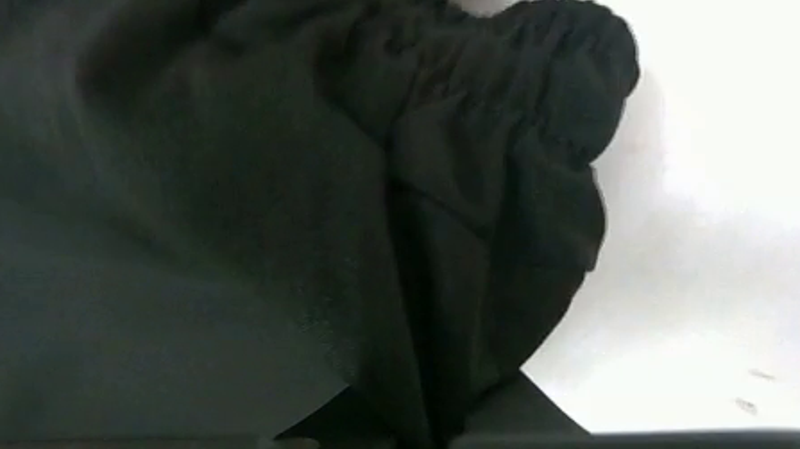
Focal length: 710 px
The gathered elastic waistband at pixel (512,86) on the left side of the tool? Nope.
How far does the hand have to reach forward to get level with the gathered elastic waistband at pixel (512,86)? Roughly 1.0 in ahead of the tips.
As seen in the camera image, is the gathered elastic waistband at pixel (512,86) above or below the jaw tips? The gathered elastic waistband at pixel (512,86) appears above the jaw tips in the camera image.
